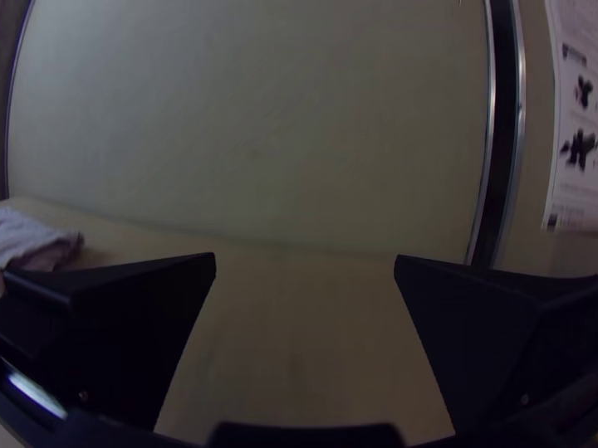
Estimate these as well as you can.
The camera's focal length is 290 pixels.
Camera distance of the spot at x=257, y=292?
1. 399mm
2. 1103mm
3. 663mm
1

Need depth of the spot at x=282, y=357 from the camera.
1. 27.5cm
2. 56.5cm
1

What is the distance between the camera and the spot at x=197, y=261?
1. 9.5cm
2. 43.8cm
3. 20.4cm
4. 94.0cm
1

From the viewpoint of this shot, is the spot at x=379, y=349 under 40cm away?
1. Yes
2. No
1

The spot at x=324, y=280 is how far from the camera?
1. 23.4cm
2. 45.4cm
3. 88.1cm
2

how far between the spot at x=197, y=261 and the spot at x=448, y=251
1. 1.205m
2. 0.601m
2

